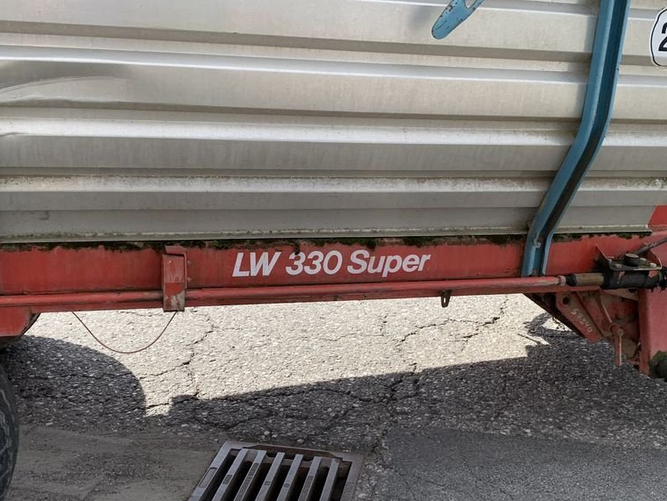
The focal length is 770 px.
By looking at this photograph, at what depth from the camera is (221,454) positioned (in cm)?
342

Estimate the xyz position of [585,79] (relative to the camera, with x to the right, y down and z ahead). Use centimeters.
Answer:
(84, -57, 257)

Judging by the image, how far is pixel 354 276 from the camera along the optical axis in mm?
2841

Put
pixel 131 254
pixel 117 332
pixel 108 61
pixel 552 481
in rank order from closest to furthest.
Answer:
1. pixel 108 61
2. pixel 131 254
3. pixel 552 481
4. pixel 117 332

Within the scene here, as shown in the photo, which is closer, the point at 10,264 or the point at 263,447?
the point at 10,264

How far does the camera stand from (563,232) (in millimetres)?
2946

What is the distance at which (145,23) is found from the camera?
2222mm

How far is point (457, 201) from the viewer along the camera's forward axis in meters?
2.73

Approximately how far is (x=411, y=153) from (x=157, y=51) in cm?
86

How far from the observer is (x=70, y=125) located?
229 cm

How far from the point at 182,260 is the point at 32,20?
0.86 m

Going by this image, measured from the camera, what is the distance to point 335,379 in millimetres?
4199

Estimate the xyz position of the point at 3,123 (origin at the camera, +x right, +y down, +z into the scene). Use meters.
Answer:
(-0.93, -0.36, 2.23)

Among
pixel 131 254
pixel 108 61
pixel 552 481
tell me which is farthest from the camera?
pixel 552 481

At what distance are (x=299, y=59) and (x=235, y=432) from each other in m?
1.96

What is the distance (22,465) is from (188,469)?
0.69 m

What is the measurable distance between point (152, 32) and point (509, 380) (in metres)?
2.86

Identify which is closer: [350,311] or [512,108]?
[512,108]

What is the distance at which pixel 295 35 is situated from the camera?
2325 millimetres

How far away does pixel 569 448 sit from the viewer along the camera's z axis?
11.7 ft

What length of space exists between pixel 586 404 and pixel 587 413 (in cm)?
10

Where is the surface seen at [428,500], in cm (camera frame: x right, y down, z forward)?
(39, 102, 310)

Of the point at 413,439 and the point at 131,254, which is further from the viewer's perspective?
the point at 413,439
